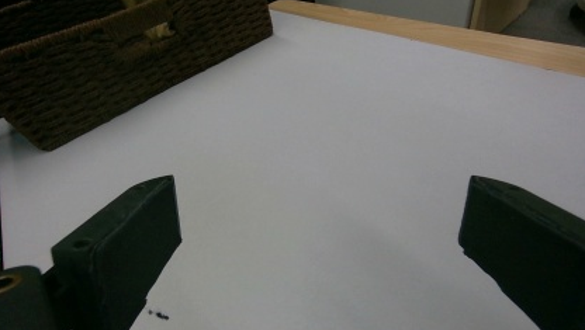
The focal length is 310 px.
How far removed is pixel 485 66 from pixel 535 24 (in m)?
1.606

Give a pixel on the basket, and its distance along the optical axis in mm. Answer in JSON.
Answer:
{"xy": [125, 66], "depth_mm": 386}

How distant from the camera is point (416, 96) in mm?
315

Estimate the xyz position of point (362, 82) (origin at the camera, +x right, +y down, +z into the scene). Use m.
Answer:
(0.081, -0.096, 0.354)

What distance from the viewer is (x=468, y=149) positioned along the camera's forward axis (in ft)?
0.828

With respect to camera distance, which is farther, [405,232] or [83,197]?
[83,197]

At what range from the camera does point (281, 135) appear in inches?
12.30

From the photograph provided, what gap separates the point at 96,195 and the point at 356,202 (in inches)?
9.99

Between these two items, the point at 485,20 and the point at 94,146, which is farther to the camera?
the point at 485,20

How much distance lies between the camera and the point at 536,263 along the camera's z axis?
71mm

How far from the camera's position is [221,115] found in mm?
361

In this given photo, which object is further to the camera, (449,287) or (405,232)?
(405,232)

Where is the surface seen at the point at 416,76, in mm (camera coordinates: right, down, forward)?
(138, -99, 340)

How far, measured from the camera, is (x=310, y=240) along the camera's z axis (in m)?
0.221

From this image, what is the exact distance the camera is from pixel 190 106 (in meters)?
0.391

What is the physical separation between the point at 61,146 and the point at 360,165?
0.370 m

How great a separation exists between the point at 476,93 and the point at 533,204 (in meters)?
0.268

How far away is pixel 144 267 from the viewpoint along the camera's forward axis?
0.072m
